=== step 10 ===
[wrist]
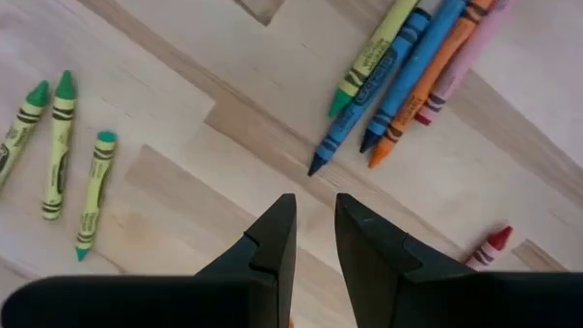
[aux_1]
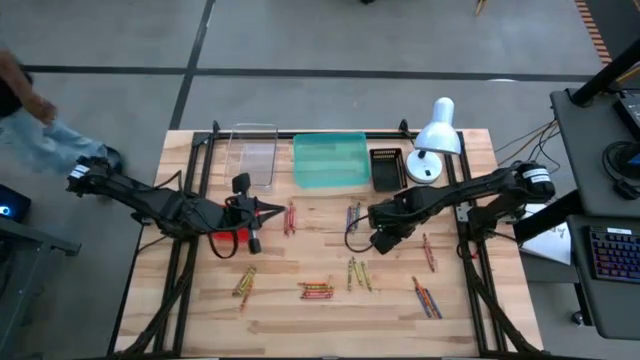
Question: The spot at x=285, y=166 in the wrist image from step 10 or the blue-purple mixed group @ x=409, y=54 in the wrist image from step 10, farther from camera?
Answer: spot at x=285, y=166 in the wrist image from step 10

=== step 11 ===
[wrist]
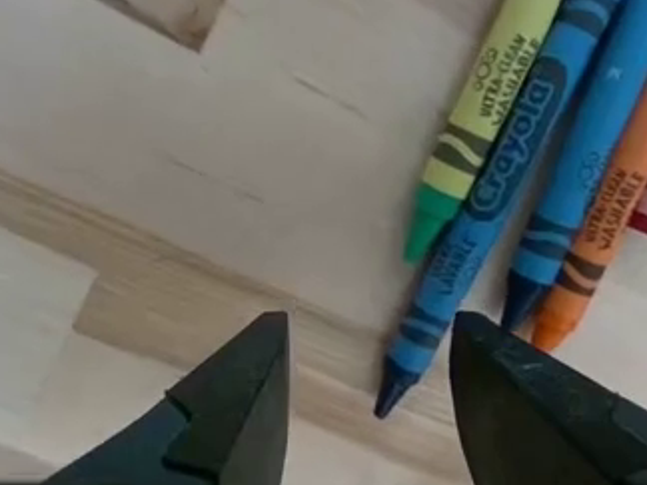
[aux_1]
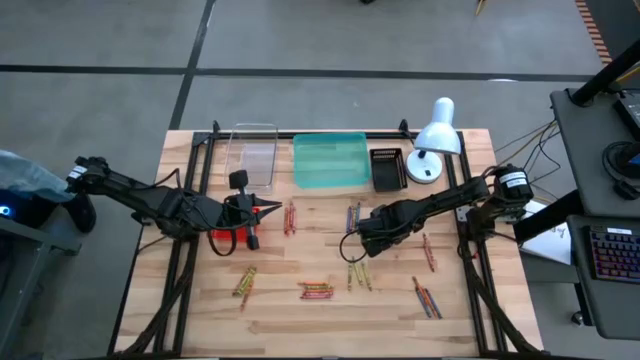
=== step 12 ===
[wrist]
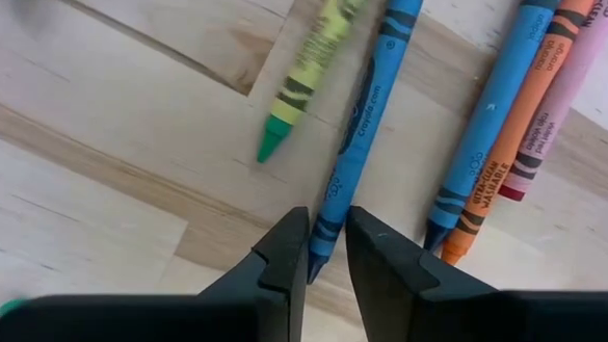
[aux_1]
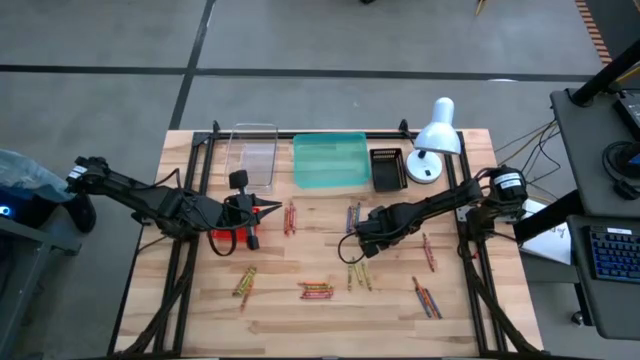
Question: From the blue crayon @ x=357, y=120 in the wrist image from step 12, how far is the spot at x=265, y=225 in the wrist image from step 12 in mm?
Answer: 44

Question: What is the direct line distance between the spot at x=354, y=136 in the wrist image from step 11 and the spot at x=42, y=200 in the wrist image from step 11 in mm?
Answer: 56

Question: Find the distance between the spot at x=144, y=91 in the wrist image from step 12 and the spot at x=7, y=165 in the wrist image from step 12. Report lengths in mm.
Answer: 47

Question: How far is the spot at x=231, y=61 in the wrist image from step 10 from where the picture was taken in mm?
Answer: 149

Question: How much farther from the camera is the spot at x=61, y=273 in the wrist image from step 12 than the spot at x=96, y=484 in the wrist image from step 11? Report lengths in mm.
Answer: 53

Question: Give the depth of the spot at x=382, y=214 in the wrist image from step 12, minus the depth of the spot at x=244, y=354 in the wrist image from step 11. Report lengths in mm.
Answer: 22

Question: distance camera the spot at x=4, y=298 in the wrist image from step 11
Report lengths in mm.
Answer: 120

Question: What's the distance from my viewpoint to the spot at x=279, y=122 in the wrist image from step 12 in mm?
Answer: 97

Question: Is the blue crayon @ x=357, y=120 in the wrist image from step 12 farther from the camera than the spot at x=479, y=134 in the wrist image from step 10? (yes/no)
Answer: No

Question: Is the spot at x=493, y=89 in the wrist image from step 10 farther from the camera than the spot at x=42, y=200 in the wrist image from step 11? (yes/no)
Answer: Yes

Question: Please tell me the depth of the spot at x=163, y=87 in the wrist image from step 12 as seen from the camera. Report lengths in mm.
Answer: 94

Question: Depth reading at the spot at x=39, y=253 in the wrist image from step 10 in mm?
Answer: 203

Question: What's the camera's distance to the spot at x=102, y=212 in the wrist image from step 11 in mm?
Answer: 116

